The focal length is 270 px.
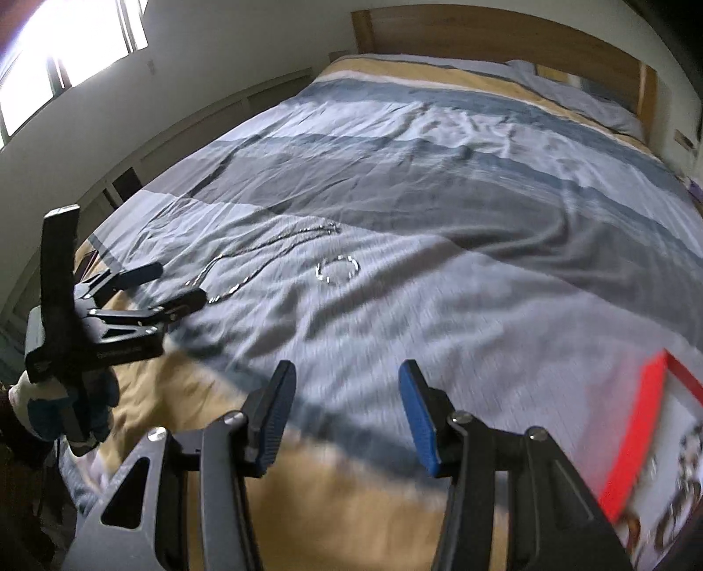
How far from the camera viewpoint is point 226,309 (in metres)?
0.24

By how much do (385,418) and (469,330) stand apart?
0.09 metres

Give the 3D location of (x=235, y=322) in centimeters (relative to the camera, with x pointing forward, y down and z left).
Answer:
(23.2, 2.4, 10.3)

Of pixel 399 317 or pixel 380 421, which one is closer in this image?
pixel 380 421

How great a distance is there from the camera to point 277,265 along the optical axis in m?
0.27

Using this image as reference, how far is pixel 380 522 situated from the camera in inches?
4.70

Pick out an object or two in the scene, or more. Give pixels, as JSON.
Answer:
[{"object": "red-rimmed jewelry box", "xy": [637, 435]}]

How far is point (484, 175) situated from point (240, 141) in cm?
59.3

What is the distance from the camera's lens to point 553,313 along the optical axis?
184 millimetres

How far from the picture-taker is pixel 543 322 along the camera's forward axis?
18.2 cm

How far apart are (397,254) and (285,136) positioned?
474 mm

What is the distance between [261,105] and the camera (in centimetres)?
132.2

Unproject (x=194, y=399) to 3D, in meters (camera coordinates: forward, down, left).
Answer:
(0.188, 0.087, 0.129)

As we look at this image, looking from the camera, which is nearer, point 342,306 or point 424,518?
point 424,518

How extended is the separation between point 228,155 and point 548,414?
695 millimetres

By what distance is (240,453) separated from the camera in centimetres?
6.5

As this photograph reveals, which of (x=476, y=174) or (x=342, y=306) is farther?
(x=476, y=174)

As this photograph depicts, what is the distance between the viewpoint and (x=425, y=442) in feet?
0.25
